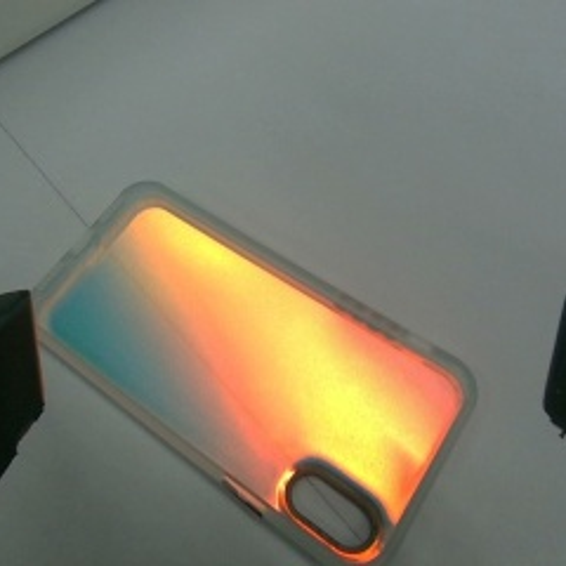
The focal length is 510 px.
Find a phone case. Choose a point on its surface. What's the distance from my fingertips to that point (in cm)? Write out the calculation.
Where the fingertips would meet: at (284, 312), depth ≈ 11.2 cm
Phone case: at (310, 404), depth ≈ 17.1 cm
Ahead = object depth - fingertip depth = 17.1 - 11.2 = 5.9 cm
Right of the fingertips ≈ 1.3 cm
Down from the fingertips ≈ 3.4 cm
Straight-line distance = √(ahead² + right² + down²) = √(5.9² + 1.3² + 3.4²) = 6.9 cm
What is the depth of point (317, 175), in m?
0.210
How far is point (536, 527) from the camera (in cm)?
15.1
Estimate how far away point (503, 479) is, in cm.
15.7
